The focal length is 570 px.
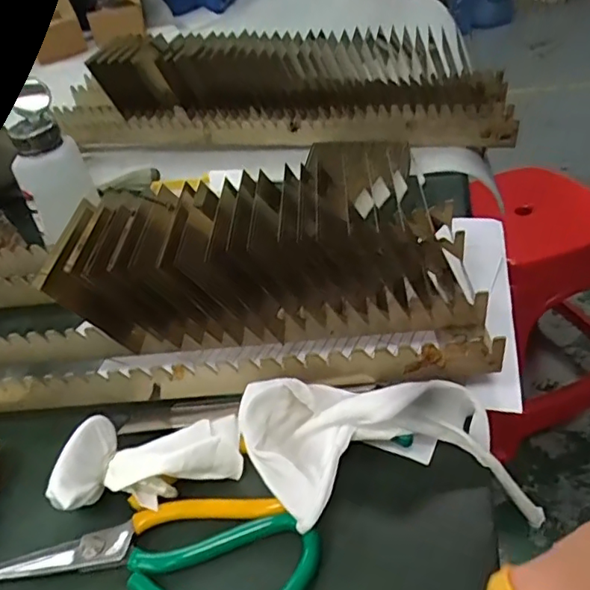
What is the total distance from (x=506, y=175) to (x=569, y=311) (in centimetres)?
35.8

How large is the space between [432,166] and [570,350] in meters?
0.87

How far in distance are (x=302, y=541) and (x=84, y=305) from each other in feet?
0.62

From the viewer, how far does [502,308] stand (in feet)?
1.35

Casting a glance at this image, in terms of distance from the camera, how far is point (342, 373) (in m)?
0.35

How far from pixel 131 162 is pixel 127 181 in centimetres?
5.6

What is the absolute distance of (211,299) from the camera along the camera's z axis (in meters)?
0.34

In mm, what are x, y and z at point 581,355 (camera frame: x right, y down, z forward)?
(637, 135, 1257)

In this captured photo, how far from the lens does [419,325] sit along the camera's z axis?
1.217 ft

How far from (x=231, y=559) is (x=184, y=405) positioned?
0.11 meters

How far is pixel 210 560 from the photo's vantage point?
0.986ft

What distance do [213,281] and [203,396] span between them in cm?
8.2

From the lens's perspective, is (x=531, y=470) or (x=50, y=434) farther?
(x=531, y=470)

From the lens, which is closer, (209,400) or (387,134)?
(209,400)

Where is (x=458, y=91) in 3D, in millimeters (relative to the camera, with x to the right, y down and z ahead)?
(176, -218, 607)

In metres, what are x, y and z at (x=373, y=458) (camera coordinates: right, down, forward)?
(0.046, 0.095, 0.330)

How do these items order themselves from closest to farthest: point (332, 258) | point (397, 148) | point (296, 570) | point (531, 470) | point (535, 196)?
point (296, 570)
point (332, 258)
point (397, 148)
point (535, 196)
point (531, 470)

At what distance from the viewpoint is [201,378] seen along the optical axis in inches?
13.83

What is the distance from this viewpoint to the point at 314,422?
0.33m

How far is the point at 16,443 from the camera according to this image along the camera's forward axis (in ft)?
1.24

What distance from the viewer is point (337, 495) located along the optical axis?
0.32m

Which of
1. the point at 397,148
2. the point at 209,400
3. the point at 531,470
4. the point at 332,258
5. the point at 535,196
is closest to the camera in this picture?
the point at 332,258

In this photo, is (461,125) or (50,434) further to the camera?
(461,125)
